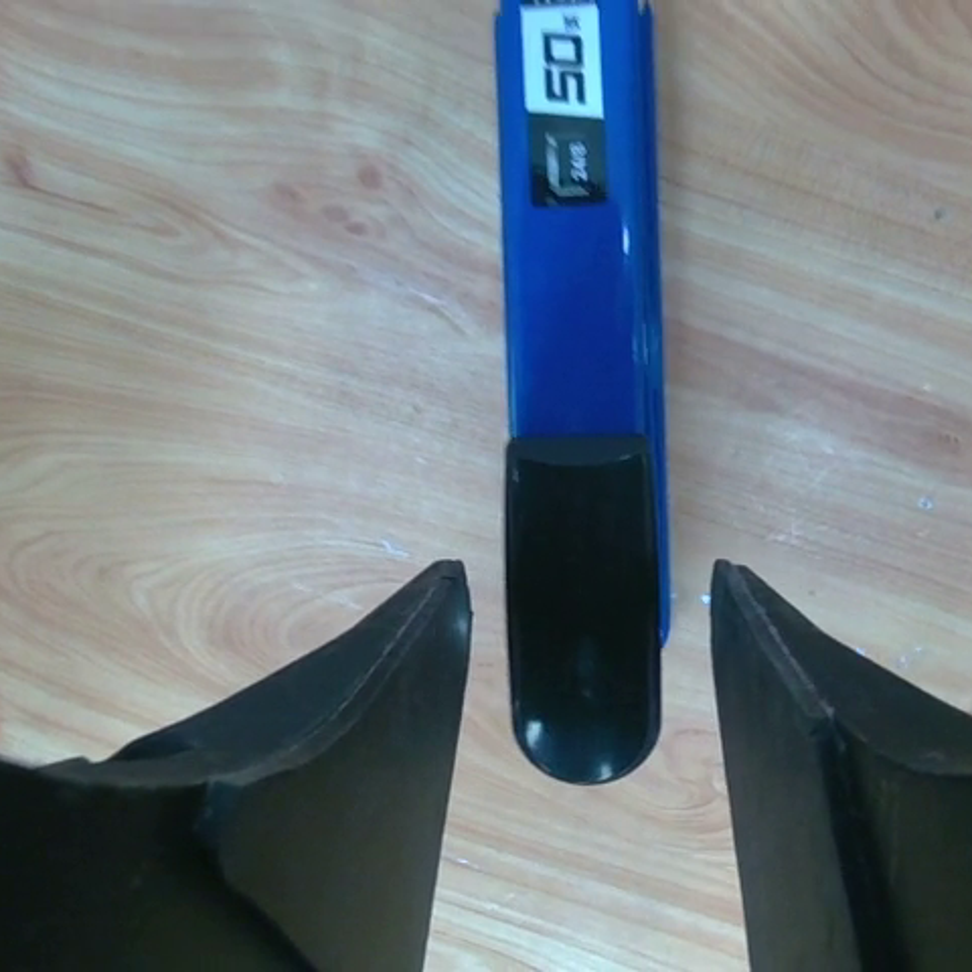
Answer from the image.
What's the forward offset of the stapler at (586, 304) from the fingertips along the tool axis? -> roughly 30 mm
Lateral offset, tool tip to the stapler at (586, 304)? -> 5 mm to the right
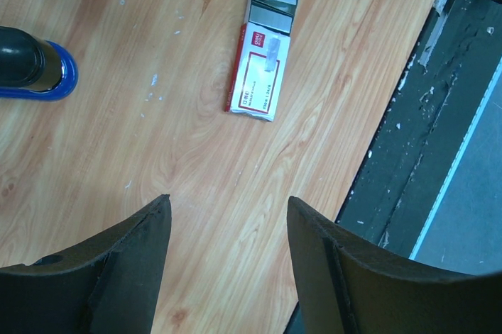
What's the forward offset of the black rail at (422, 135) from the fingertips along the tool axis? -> roughly 150 mm
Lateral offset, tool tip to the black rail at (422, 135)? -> 204 mm to the right
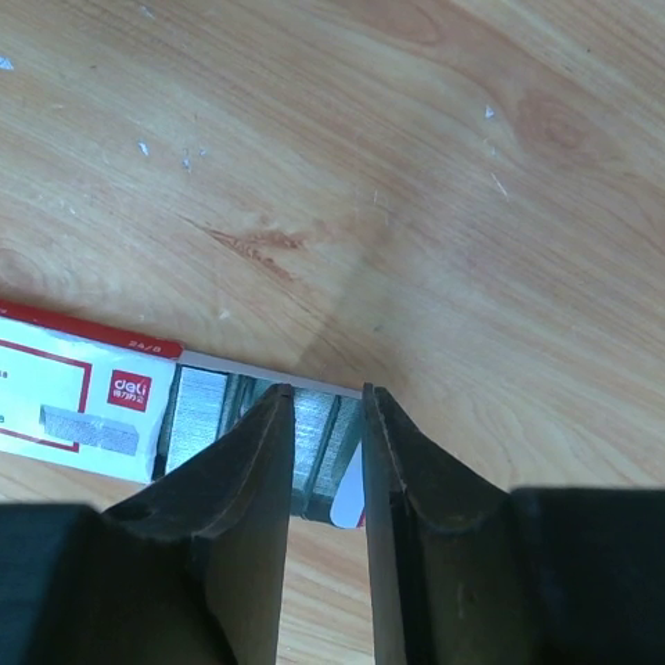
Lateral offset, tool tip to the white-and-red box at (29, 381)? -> 70 mm to the left
